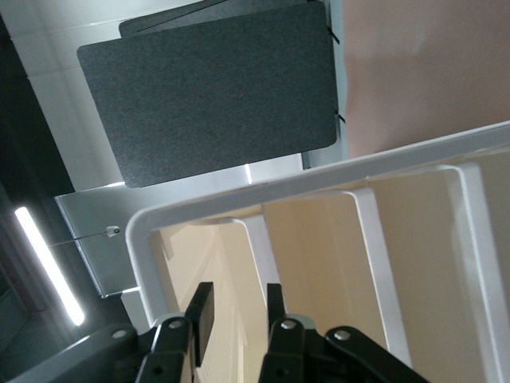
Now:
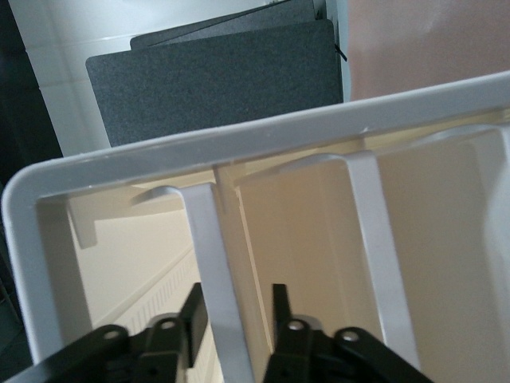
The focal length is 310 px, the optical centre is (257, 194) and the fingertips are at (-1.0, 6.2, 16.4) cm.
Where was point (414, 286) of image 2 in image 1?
[402, 277]
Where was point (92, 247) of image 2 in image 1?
[171, 258]
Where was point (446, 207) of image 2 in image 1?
[425, 219]
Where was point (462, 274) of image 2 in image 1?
[436, 266]
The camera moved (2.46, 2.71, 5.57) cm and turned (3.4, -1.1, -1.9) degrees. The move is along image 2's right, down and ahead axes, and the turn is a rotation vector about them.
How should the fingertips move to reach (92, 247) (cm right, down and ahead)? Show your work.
In image 1: (171, 258)
Lens distortion: small
Corrected for the turn = (171, 258) rotated by (-3.4, 1.1, 1.9) degrees = (174, 274)
Parallax in x = 174 − 92 = 82 px
Pixels from centre = 174 − 257 = -83 px
Depth = (focal length × move right − pixels from centre × move ahead) / parallax = (310 × 2.46 − (-83) × 5.57) / 82 = (762.6 − (-462.31)) / 82 = 1224.91 / 82 = 14.9 cm
Right of the camera = (x − centre x) × depth / focal length = (92 − 257) × 14.9 / 310 = -7.9 cm
Down from the camera = (y − centre y) × depth / focal length = (247 − 194) × 14.9 / 310 = 2.5 cm
Offset = (right, down, depth) − fingertips = (-7.9, 2.5, 14.9) − (-1.0, 6.2, 16.4) = (-6.9, -3.7, -1.5) cm
Would closing now pinch that exact spot? no
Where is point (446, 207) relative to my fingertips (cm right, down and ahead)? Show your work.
In image 1: (425, 219)
Lens distortion: small
Corrected for the turn = (425, 219) rotated by (-3.4, 1.1, 1.9) degrees = (433, 244)
Parallax in y = 244 − 207 = 37 px
Pixels from centre = 244 − 194 = 50 px
Depth = (focal length × move down − pixels from centre × move ahead) / parallax = (310 × 2.71 − 50 × 5.57) / 37 = (840.1 − 278.5) / 37 = 561.6 / 37 = 15.2 cm
Right of the camera = (x − centre x) × depth / focal length = (446 − 257) × 15.2 / 310 = 9.3 cm
Down from the camera = (y − centre y) × depth / focal length = (207 − 194) × 15.2 / 310 = 0.6 cm
Offset = (right, down, depth) − fingertips = (9.3, 0.6, 15.2) − (-1.0, 6.2, 16.4) = (10.3, -5.6, -1.2) cm
Would closing now pinch that exact spot? no
